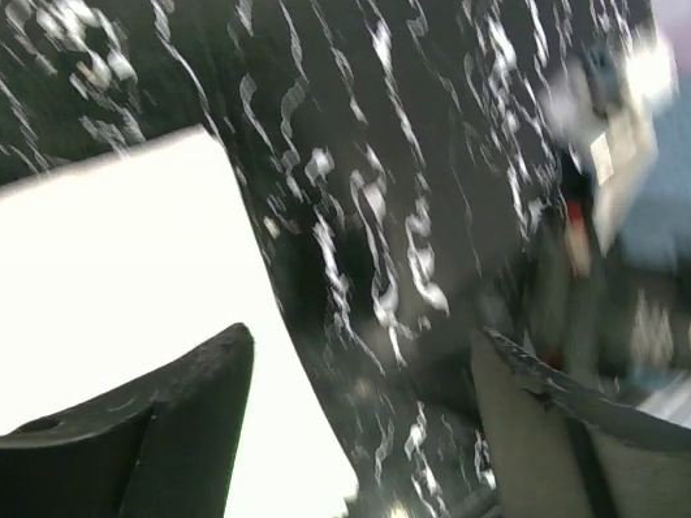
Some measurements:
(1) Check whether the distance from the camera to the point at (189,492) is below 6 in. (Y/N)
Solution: Y
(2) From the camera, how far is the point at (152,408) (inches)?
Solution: 3
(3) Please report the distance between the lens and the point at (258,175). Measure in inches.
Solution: 12
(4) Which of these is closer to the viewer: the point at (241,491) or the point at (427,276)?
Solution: point at (241,491)
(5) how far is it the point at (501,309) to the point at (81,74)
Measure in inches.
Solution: 13
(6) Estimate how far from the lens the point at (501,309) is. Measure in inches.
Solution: 17
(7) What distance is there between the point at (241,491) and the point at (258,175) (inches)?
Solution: 7
